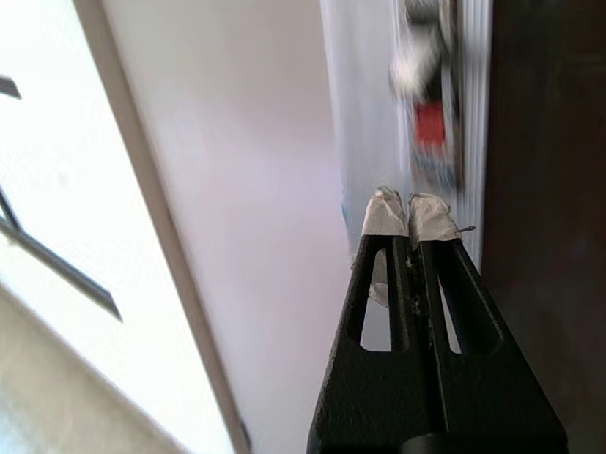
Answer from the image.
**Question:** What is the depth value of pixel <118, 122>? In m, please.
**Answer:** approximately 0.81 m

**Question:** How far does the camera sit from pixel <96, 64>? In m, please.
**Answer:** approximately 0.77 m

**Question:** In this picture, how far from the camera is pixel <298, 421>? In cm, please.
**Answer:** approximately 95 cm

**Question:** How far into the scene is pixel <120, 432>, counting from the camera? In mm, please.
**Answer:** approximately 1931 mm

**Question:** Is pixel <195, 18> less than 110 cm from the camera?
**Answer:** yes

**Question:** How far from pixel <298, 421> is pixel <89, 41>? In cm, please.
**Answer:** approximately 77 cm

